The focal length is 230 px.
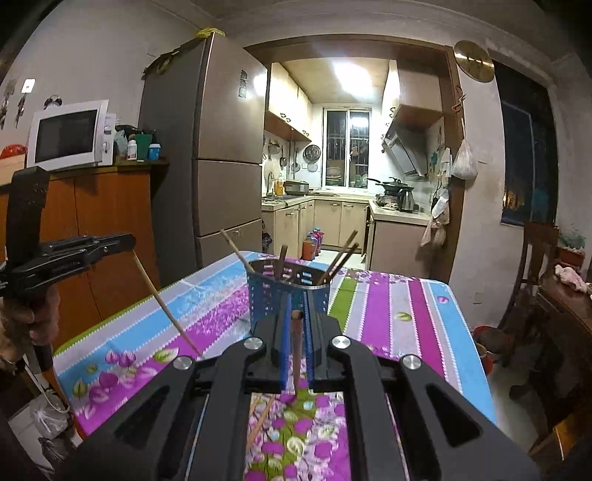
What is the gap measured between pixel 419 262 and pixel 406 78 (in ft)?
4.846

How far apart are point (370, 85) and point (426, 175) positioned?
142.0 centimetres

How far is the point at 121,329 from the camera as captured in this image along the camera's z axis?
0.359 m

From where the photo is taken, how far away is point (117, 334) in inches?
13.37

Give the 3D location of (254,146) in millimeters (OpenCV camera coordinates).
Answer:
(-261, -587, 1251)

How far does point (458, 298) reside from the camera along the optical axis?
4.292 ft

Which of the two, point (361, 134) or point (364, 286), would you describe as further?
point (361, 134)

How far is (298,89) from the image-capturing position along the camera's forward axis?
2480 mm

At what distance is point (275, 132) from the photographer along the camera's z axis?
2.738 m

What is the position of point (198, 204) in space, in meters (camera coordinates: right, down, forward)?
(-0.438, -0.180, 0.926)

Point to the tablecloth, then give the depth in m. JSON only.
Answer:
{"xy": [389, 307], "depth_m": 0.511}

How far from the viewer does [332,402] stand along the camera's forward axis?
0.872 ft

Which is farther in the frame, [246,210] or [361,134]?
[361,134]

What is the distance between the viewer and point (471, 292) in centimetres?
126.8

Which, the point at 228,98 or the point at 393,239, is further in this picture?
the point at 393,239

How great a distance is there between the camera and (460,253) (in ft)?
4.038

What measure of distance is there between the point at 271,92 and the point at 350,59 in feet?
2.968

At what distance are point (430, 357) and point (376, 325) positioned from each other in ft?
0.468
